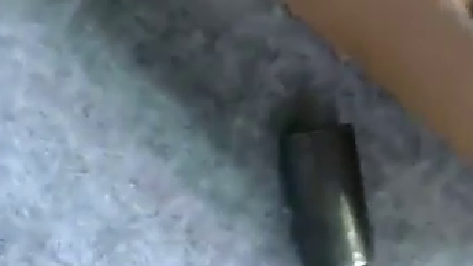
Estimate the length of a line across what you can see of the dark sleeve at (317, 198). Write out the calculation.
Physical size ≈ 1.9 cm
Opposite edges: (287, 204), (364, 190)
Size in pixels = √((364 - 287)² + (204 - 190)²) = 78 px
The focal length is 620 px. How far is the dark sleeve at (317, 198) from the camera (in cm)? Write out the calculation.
Distance = focal length · physical size / size in pixels = 620 · 1.9 / 78 = 15.1 cm
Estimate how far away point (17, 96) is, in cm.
16.1
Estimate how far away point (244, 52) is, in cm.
16.3
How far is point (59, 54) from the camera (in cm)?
16.2
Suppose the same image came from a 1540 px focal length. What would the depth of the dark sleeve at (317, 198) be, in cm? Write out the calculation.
Distance = focal length · physical size / size in pixels = 1540 · 1.9 / 78 = 37.5 cm
